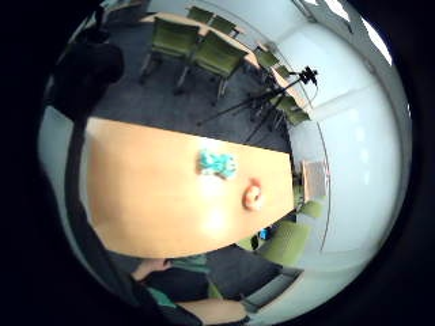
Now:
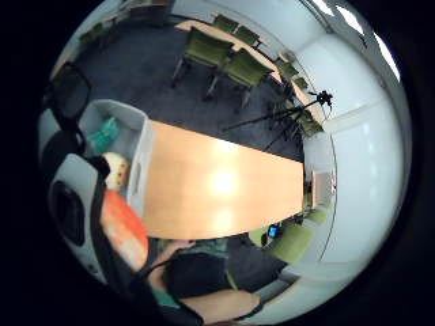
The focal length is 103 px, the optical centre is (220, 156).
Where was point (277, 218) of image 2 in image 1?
[266, 222]
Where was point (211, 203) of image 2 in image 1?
[169, 218]
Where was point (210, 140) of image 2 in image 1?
[159, 135]
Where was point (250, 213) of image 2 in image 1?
[228, 224]
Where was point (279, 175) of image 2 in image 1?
[262, 171]
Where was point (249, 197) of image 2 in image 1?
[223, 204]
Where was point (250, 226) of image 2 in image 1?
[230, 237]
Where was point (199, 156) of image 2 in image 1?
[145, 159]
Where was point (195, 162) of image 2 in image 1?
[140, 166]
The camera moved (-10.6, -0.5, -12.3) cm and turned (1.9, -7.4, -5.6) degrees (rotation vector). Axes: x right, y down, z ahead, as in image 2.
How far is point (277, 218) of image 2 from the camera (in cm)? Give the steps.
Match in image 1: (266, 222)
Lens distortion: too large to triangulate
Estimated depth ≈ 57.6 cm
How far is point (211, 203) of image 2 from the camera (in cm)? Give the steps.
Match in image 1: (169, 218)
Lens distortion: too large to triangulate
Estimated depth ≈ 41.4 cm
